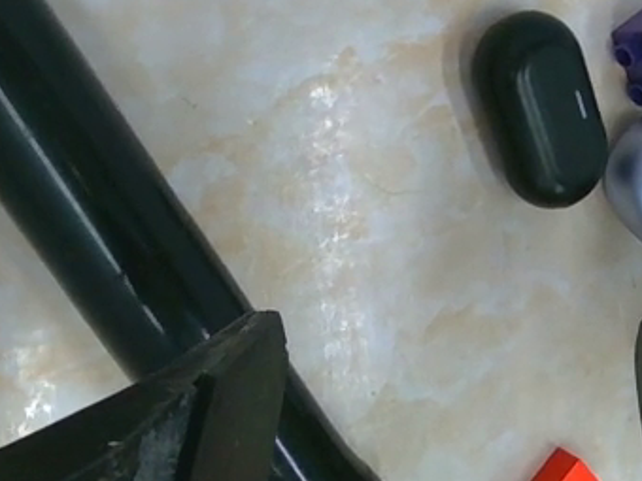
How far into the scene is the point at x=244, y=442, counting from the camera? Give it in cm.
12.6 cm
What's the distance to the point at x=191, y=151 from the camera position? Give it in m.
0.236 m
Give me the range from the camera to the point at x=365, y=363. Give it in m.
0.269 m
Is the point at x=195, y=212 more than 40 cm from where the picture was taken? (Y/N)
N
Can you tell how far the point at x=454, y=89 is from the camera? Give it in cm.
26.4 cm
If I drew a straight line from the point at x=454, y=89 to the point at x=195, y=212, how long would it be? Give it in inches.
3.6 in
